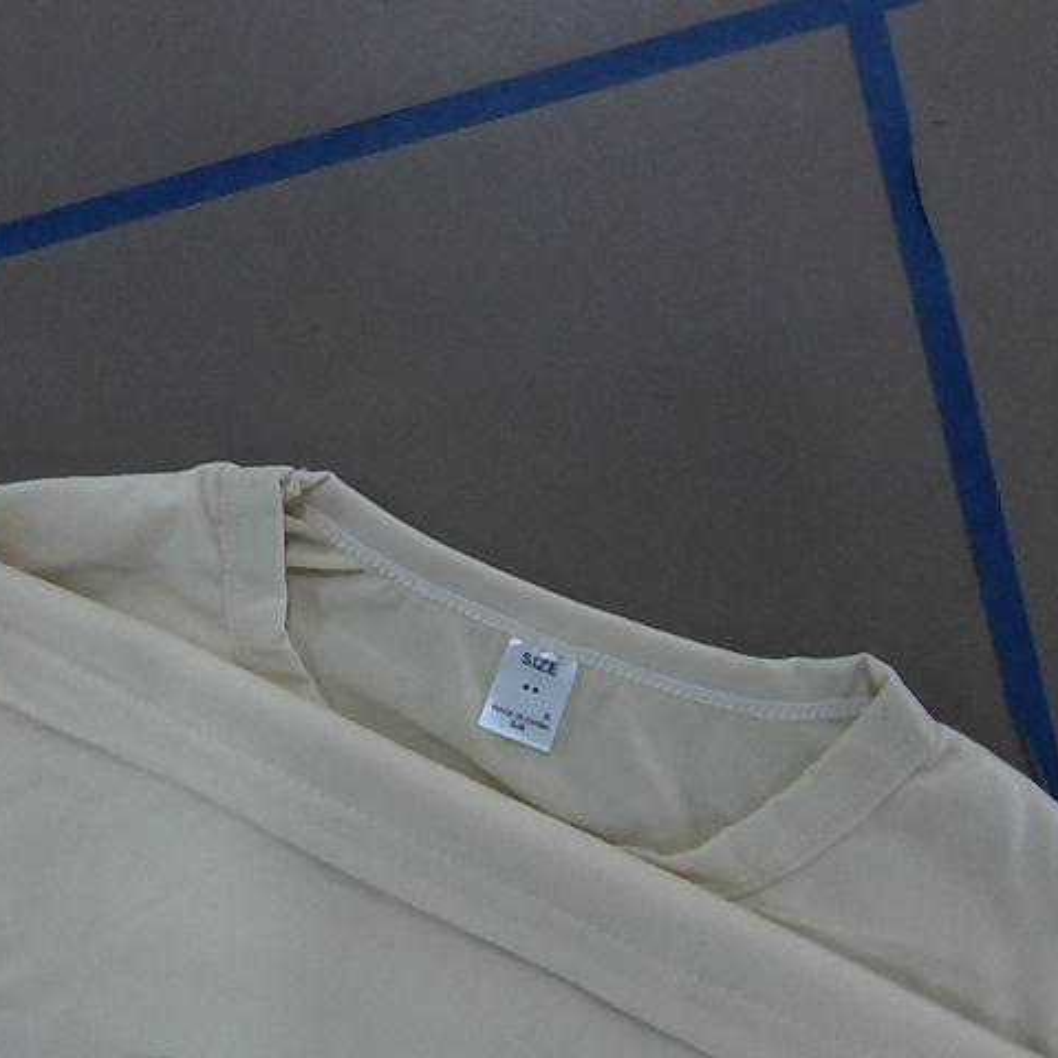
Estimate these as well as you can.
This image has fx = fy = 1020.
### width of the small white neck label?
Approximately 0.020m

